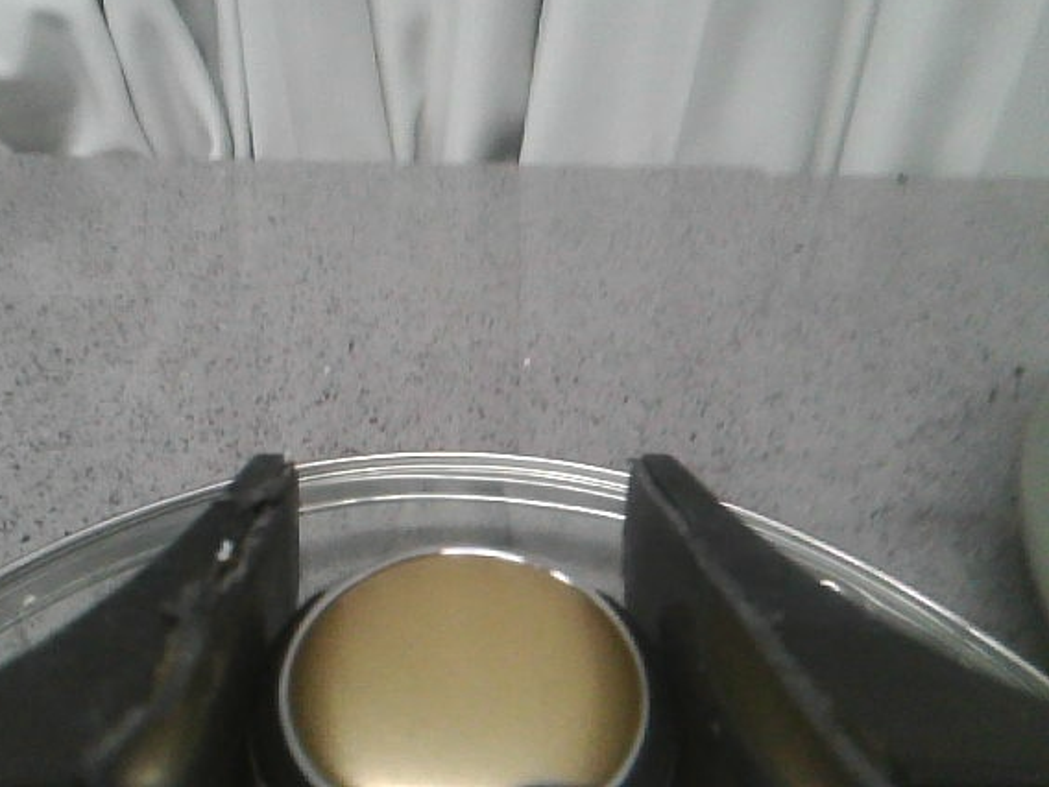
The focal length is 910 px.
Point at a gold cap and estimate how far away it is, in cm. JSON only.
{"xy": [457, 667], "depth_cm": 6.6}
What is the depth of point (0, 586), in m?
0.192
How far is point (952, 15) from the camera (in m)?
0.475
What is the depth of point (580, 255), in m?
0.417
